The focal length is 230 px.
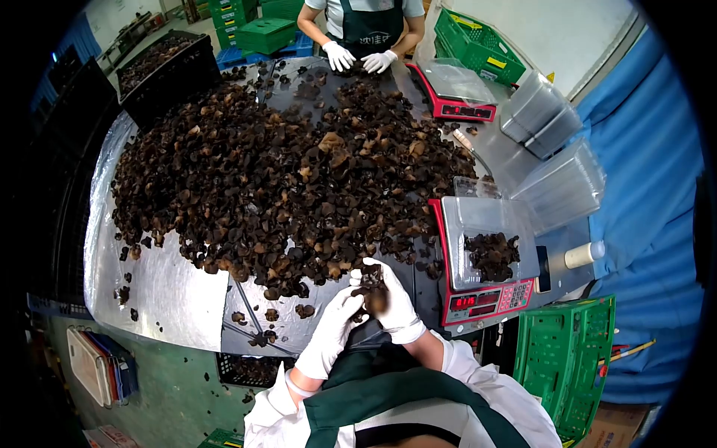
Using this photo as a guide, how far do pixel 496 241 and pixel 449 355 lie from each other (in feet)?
0.869

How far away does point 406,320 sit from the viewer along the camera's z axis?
370 mm

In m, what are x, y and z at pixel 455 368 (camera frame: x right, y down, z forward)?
(0.168, 0.244, 0.326)

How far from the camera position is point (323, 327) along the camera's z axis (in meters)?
0.367

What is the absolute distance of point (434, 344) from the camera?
13.96 inches

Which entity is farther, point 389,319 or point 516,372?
point 516,372

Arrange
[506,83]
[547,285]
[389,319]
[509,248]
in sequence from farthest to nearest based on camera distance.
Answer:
1. [506,83]
2. [547,285]
3. [509,248]
4. [389,319]

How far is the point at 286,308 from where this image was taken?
19.95 inches

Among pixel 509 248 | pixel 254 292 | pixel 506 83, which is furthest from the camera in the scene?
pixel 506 83

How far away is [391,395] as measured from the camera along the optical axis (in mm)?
220

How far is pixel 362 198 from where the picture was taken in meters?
0.558

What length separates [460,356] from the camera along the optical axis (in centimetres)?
34.5

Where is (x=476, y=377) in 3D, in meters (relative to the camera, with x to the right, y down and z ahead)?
(0.202, 0.256, 0.300)

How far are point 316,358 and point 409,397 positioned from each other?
7.16 inches

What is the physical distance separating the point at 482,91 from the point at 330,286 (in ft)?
2.925

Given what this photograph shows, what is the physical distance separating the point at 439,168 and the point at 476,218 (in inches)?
8.48

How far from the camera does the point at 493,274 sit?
440 millimetres

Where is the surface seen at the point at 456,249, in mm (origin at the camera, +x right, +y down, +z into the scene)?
(213, 43, 476)

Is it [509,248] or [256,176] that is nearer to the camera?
[509,248]

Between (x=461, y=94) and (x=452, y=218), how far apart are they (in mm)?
528

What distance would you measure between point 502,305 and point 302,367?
50.9cm

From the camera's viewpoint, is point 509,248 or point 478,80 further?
point 478,80

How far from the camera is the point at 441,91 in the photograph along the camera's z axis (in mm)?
657
